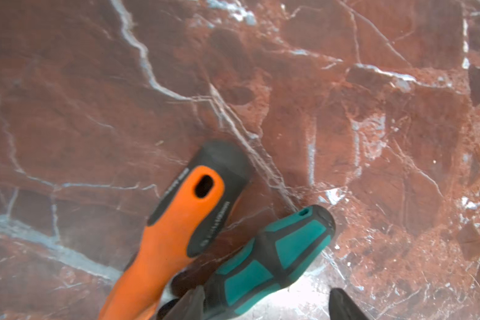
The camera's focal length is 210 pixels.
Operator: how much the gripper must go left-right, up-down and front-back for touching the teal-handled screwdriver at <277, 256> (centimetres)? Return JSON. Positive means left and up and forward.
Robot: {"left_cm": -0.6, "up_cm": 1.7, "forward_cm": 0.8}
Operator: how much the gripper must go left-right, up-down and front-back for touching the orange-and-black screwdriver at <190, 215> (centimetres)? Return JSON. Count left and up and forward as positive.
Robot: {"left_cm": 3.0, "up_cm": 4.0, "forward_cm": 0.5}
